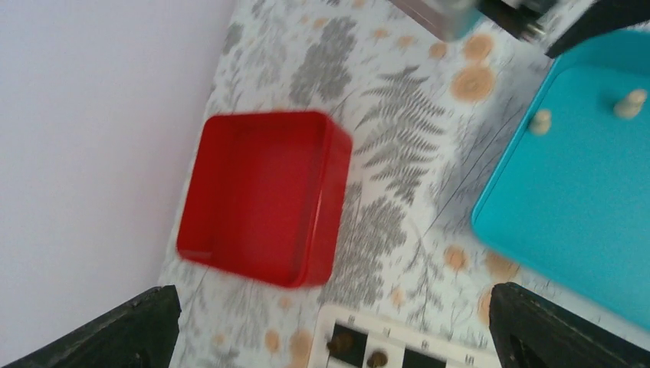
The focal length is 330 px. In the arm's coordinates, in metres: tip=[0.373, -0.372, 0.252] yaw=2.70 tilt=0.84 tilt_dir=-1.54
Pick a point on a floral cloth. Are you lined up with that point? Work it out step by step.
Floral cloth: pixel (427, 97)
Going straight down, the gripper lands at: (453, 288)
Gap right in the image ≈ -0.005 m
Gap up in the image ≈ 0.193 m
Image right, in the arm's axes = (cos(yaw), sin(yaw)) = (cos(2.70), sin(2.70)) = (-0.904, 0.427)
Image up, in the arm's axes = (-sin(yaw), cos(yaw)) = (-0.427, -0.904)
Move = gap right * image right + gap up * image up = -0.005 * (-0.904, 0.427) + 0.193 * (-0.427, -0.904) = (-0.078, -0.177) m
New position = tip + move = (0.373, -0.372) + (-0.078, -0.177) = (0.295, -0.549) m
Length of the move = sqrt((-0.078)^2 + (-0.177)^2) = 0.193 m
Lined up (within 0.02 m)? 0.193 >= 0.02, so no
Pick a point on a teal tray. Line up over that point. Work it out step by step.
Teal tray: pixel (560, 214)
Going straight down, the gripper lands at: (453, 288)
Gap right in the image ≈ 0.092 m
Gap up in the image ≈ 0.059 m
Image right, in the arm's axes = (cos(yaw), sin(yaw)) = (cos(2.70), sin(2.70)) = (-0.904, 0.427)
Image up, in the arm's axes = (-sin(yaw), cos(yaw)) = (-0.427, -0.904)
Move = gap right * image right + gap up * image up = 0.092 * (-0.904, 0.427) + 0.059 * (-0.427, -0.904) = (-0.108, -0.014) m
New position = tip + move = (0.373, -0.372) + (-0.108, -0.014) = (0.265, -0.386) m
Length of the move = sqrt((-0.108)^2 + (-0.014)^2) = 0.109 m
Lined up to begin with (within 0.02 m)? 0.109 >= 0.02, so no
